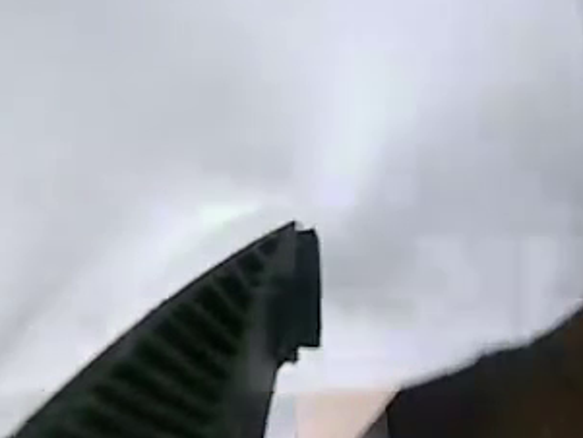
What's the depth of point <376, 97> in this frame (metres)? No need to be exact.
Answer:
0.14
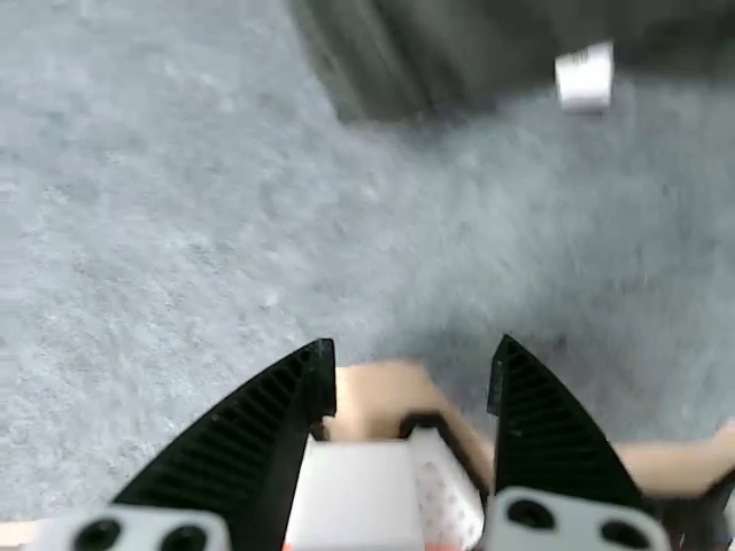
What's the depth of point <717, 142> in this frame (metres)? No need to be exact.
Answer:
0.17
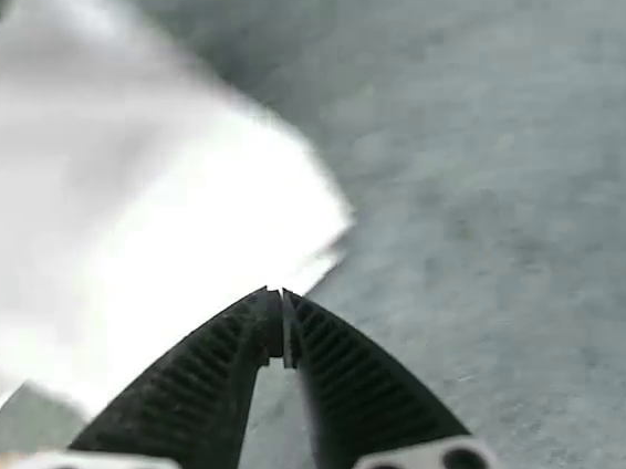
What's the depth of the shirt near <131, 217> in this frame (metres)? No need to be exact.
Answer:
0.21
